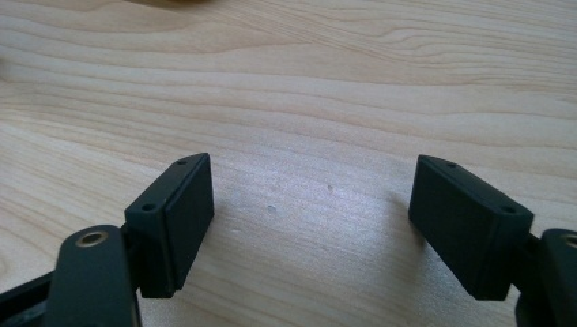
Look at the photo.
Tell me the distance from the viewpoint to pixel (x=173, y=104).
1. 3in
2. 5in
Answer:
2
Could you figure out which of pixel (x=274, y=112) and pixel (x=520, y=45) is farther away?
1. pixel (x=274, y=112)
2. pixel (x=520, y=45)
Answer:
2
How far does pixel (x=95, y=96) lie from the point of view of this shot?
1. 2in
2. 5in
Answer:
2
how far behind pixel (x=562, y=183), depth-wise, is pixel (x=489, y=70)? A rough figure will do.
Answer:
1in.
